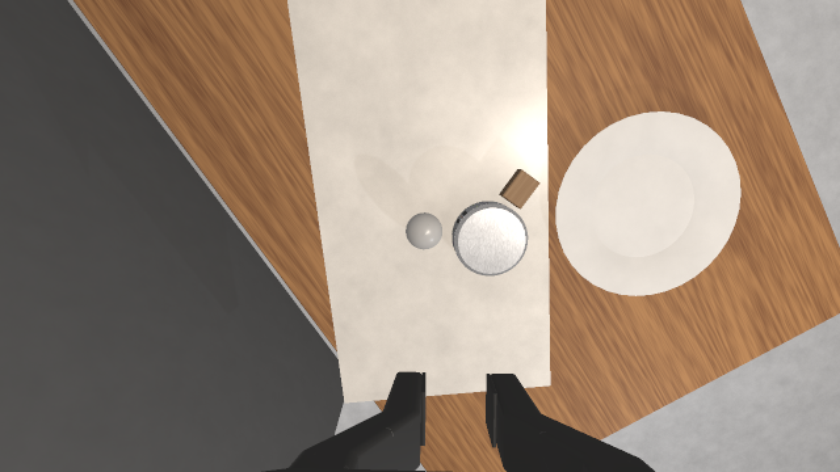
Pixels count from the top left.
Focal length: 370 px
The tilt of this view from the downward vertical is 12 deg.
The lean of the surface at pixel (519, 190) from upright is 89 deg.
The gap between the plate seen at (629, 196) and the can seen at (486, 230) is 3.9 cm.
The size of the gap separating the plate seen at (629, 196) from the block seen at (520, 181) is 2.5 cm.
